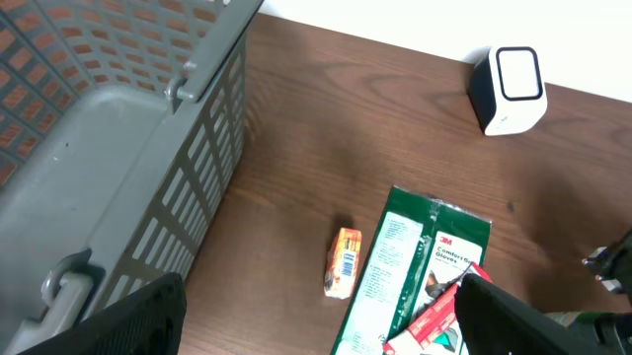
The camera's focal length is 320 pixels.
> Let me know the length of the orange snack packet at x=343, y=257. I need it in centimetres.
7.7 cm
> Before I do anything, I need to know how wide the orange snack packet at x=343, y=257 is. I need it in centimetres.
3.4 cm
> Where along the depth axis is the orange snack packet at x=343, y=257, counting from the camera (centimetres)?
36.2 cm
